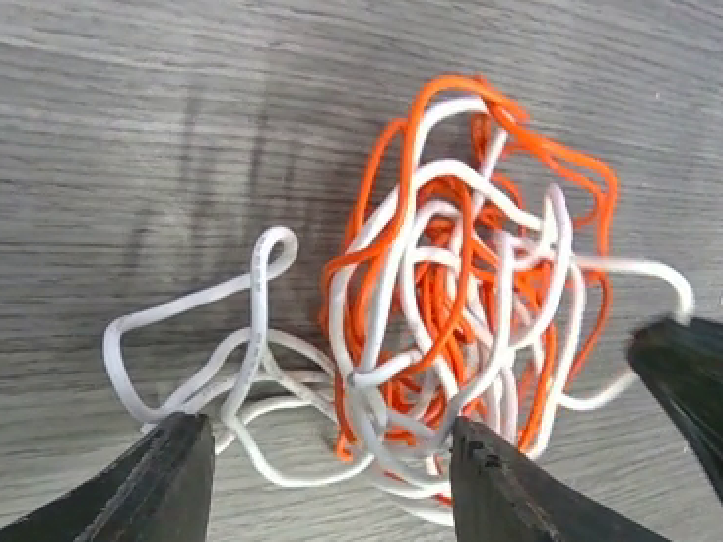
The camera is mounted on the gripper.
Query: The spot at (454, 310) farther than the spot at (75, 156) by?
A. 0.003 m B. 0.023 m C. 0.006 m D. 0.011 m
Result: B
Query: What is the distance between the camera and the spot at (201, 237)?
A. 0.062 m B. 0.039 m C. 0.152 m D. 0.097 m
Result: C
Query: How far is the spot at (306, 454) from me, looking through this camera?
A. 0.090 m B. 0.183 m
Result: B
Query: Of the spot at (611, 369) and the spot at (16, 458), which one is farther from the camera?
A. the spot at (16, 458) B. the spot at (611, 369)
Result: B
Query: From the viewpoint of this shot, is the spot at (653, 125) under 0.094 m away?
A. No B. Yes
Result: A
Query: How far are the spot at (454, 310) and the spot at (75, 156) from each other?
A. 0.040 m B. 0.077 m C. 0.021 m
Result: B
